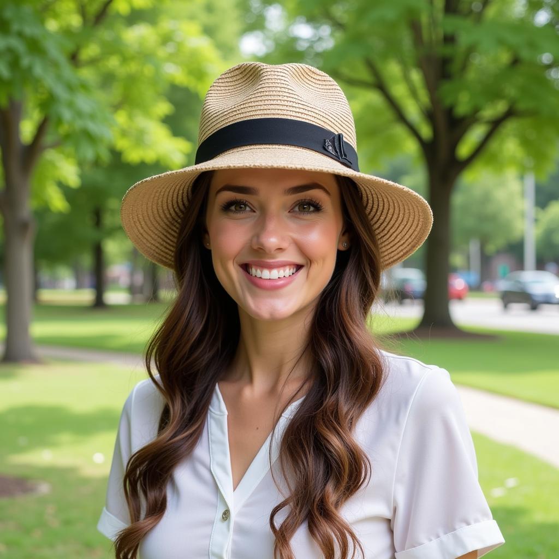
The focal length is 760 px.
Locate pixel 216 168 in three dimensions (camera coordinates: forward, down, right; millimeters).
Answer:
(1955, -285, -162)

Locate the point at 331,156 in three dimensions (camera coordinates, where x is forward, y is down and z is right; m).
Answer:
(2.00, -0.32, 0.14)

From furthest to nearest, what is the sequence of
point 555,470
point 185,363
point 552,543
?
1. point 555,470
2. point 552,543
3. point 185,363

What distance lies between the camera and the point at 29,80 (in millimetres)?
7566

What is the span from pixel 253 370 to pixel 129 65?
11515mm

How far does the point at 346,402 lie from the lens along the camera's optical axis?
1.96 meters

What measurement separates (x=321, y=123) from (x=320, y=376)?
2.27 ft

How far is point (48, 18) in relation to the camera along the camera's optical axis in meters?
11.9

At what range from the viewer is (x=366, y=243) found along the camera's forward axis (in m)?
2.21

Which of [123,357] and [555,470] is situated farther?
[123,357]

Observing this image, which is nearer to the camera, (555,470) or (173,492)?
(173,492)

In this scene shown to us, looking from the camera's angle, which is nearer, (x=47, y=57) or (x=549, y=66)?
(x=47, y=57)

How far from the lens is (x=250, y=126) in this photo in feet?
6.59

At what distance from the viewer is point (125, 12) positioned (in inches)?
500

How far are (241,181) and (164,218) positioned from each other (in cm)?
50

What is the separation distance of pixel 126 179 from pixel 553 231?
91.6 feet

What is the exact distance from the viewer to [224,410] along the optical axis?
2.18m

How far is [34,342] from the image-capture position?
57.9ft

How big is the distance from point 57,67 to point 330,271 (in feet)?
23.1

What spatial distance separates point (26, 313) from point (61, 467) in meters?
7.09

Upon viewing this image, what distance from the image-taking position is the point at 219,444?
207cm

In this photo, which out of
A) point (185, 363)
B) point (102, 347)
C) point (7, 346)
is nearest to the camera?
point (185, 363)

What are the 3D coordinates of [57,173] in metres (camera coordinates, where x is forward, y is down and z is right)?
(15.03, -2.09, -4.39)
